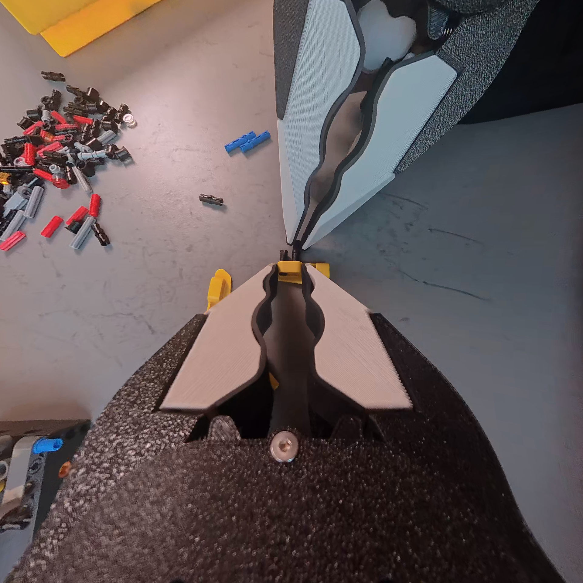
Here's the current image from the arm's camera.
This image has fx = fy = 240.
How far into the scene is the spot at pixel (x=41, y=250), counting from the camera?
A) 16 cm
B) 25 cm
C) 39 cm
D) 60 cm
A) 16 cm
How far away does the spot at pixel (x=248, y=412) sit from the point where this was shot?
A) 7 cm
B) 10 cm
A) 7 cm
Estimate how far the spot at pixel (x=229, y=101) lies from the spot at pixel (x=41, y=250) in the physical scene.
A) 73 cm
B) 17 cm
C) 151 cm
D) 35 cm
B) 17 cm
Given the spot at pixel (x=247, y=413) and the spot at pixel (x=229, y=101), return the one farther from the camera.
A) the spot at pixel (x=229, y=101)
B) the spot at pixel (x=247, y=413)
A) the spot at pixel (x=229, y=101)
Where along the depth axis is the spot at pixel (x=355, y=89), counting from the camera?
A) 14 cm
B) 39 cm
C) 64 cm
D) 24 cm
A) 14 cm
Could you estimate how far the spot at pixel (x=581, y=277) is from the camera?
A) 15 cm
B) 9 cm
A) 15 cm
